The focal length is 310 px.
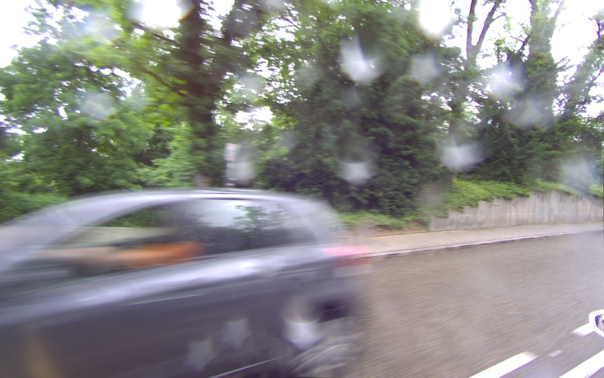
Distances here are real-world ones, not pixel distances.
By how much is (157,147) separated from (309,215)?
32.0 m

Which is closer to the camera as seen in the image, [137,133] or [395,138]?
[395,138]

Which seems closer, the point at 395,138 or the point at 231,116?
the point at 395,138

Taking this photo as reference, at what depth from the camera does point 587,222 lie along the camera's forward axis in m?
15.6

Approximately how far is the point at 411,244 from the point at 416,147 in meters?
4.29

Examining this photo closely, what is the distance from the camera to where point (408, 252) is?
7.82 metres

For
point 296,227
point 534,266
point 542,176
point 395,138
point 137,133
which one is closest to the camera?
point 296,227

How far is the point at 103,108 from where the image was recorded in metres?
19.9

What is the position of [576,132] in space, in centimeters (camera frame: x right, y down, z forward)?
(1591, -328, 1812)

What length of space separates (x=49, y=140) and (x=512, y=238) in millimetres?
24601

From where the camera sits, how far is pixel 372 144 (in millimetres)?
11264

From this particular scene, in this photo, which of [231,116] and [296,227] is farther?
[231,116]

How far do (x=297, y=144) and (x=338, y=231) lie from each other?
28.0ft

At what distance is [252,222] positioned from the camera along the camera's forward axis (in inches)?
105

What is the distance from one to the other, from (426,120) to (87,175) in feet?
67.5

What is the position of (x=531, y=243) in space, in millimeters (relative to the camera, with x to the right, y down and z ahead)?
(7006, 1552, 9539)

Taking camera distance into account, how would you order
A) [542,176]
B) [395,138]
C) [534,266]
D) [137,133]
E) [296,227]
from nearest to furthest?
[296,227]
[534,266]
[395,138]
[542,176]
[137,133]

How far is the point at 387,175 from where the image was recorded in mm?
11231

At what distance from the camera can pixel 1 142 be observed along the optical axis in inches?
546

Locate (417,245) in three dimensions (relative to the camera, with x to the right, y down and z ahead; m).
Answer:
(3.03, 1.38, 8.25)

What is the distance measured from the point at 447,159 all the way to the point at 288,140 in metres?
6.70

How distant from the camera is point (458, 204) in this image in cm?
1275

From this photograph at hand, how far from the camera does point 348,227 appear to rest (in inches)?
127
